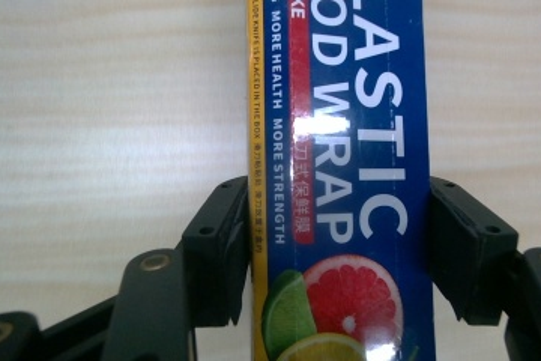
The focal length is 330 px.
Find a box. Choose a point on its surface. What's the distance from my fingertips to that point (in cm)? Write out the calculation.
Where the fingertips would meet: at (331, 202), depth ≈ 11.4 cm
Box: at (340, 182), depth ≈ 8.4 cm
Ahead = object depth − fingertip depth = 8.4 − 11.4 = -3.0 cm
Right of the fingertips ≈ 0.0 cm
Down from the fingertips ≈ -0.7 cm
Straight-line distance = √(ahead² + right² + down²) = √((-3.0)² + 0.0² + (-0.7)²) = 3.1 cm
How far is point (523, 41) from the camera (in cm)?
15.7
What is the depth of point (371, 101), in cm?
8.8
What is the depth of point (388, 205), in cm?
8.6
